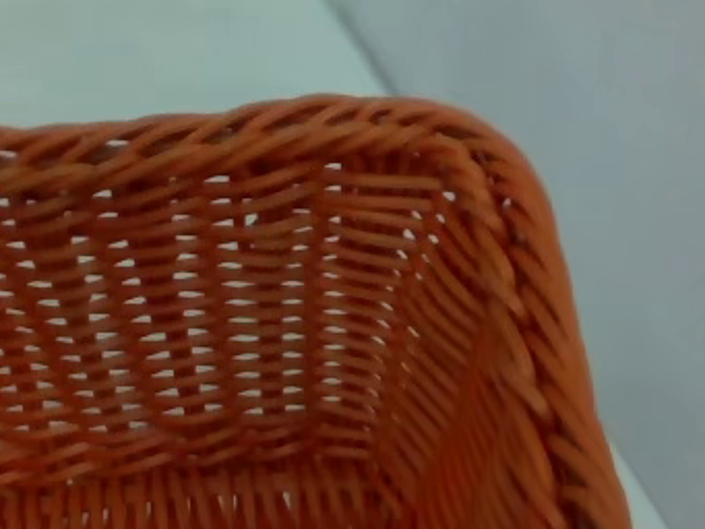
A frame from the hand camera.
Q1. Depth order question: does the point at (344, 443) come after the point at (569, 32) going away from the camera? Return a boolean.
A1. false

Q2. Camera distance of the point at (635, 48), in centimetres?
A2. around 41.4 cm

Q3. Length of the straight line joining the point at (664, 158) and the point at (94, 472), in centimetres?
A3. around 20.2 cm

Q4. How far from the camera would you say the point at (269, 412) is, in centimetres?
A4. around 37.2 cm

